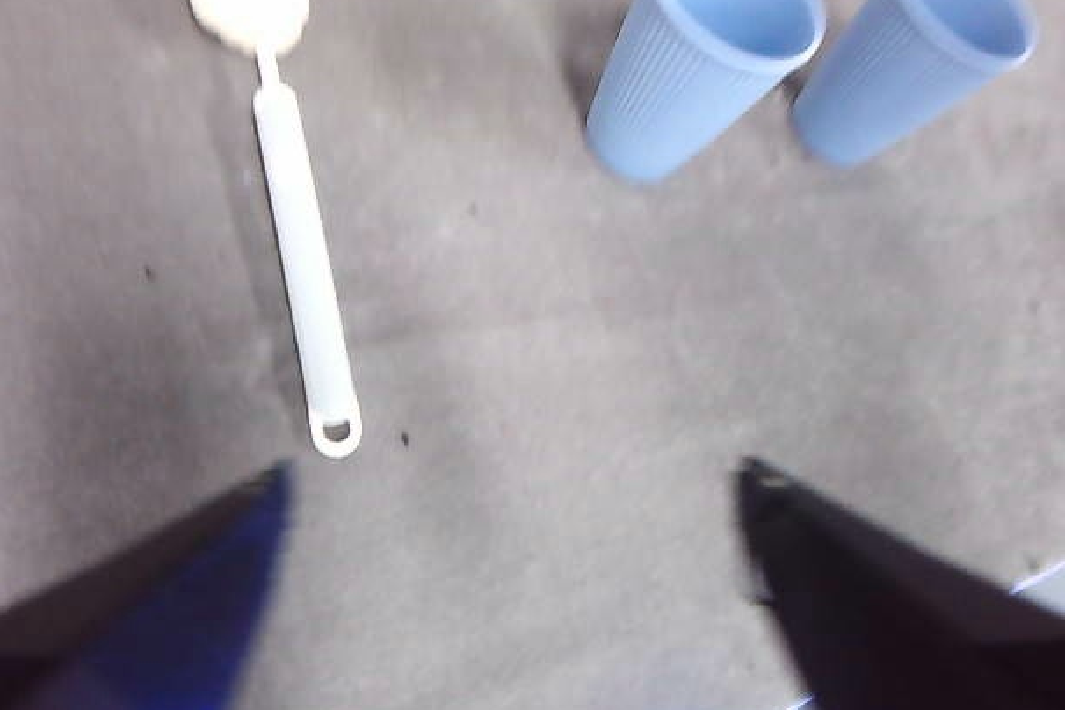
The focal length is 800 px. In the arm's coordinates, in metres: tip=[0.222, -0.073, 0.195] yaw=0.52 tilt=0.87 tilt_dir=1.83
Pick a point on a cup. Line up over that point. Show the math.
Cup: at (726, 16)
Where the gripper would land: (371, 629)
Error right in the image ≈ 0.141 m
Error up in the image ≈ 0.273 m
Image right, in the arm's axes = (cos(yaw), sin(yaw)) = (cos(0.52), sin(0.52)) = (0.868, 0.497)
Image up, in the arm's axes = (-sin(yaw), cos(yaw)) = (-0.497, 0.868)
Move = error right × image right + error up × image up = 0.141 × (0.868, 0.497) + 0.273 × (-0.497, 0.868) = (-0.013, 0.307) m
Target = tip + move = (0.222, -0.073) + (-0.013, 0.307) = (0.209, 0.234) m
Distance to move = √((-0.013)² + 0.307²) = 0.307 m
Already lined up (within 0.02 m)? 0.307 ≥ 0.02, so no
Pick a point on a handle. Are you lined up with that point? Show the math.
Handle: at (317, 324)
Where the gripper would land: (371, 629)
Error right in the image ≈ -0.032 m
Error up in the image ≈ 0.115 m
Image right, in the arm's axes = (cos(yaw), sin(yaw)) = (cos(0.52), sin(0.52)) = (0.868, 0.497)
Image up, in the arm's axes = (-sin(yaw), cos(yaw)) = (-0.497, 0.868)
Move = error right × image right + error up × image up = -0.032 × (0.868, 0.497) + 0.115 × (-0.497, 0.868) = (-0.085, 0.084) m
Target = tip + move = (0.222, -0.073) + (-0.085, 0.084) = (0.137, 0.011) m
Distance to move = √((-0.085)² + 0.084²) = 0.120 m
Lined up (within 0.02 m)? 0.120 ≥ 0.02, so no
